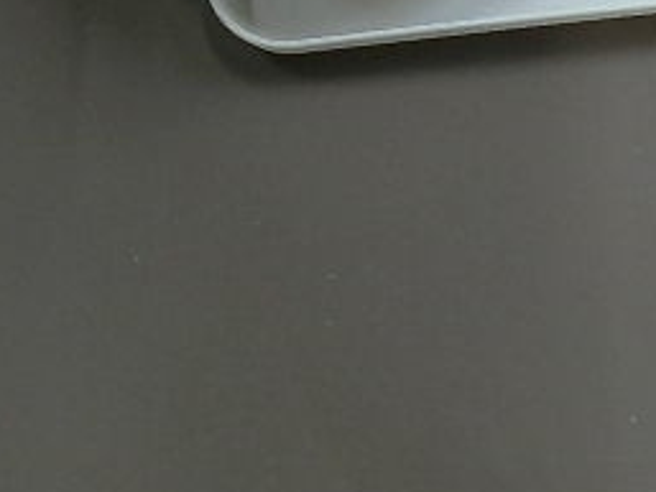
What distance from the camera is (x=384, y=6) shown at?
1.513 feet

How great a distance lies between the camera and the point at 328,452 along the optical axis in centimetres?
42.8

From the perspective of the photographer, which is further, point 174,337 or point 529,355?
point 174,337

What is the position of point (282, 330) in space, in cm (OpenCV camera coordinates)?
(-1.7, 3.2, 44.4)

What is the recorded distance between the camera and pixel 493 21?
0.441m

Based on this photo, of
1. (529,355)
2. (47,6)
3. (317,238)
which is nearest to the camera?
(529,355)

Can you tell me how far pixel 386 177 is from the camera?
17.62 inches

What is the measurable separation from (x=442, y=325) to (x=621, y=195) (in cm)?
8.0

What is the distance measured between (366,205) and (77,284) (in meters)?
0.117

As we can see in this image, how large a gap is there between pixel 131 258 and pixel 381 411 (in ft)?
0.382

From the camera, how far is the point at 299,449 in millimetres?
431

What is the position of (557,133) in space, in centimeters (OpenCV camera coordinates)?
(8.5, -4.2, 43.4)

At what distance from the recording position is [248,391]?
441 millimetres

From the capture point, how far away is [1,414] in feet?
1.527

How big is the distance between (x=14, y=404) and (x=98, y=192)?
0.088 metres

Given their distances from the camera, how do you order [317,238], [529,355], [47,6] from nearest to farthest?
[529,355], [317,238], [47,6]

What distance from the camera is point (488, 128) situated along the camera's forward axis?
0.441 m

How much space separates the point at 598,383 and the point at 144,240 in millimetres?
183

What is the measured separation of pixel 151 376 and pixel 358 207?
10.0cm

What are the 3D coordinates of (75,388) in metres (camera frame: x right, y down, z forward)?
(-0.095, 0.055, 0.460)

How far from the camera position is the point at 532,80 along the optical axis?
0.442 metres

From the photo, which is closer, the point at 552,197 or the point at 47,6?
the point at 552,197

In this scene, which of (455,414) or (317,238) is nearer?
(455,414)
